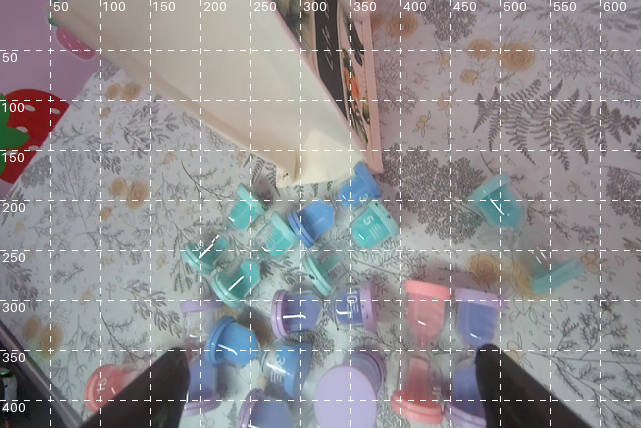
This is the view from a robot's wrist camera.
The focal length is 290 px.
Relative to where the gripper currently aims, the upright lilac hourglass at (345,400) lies 0.009 m right and 0.118 m down.
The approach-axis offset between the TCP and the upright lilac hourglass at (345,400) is 0.060 m.
